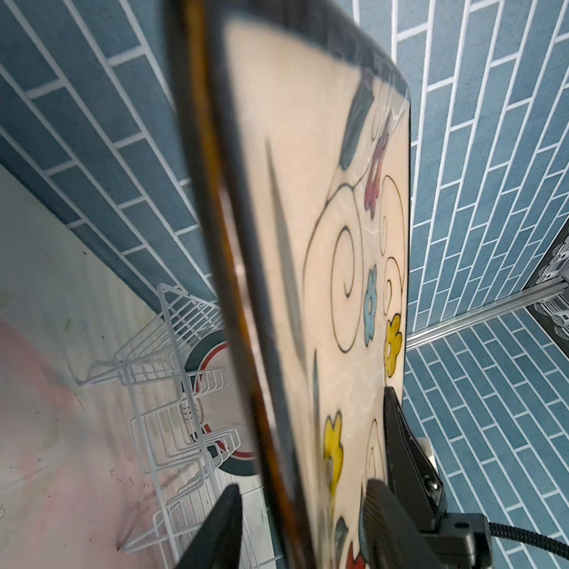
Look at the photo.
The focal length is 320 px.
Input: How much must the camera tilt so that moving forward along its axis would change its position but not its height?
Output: 3 deg
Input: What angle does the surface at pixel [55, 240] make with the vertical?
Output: 90 deg
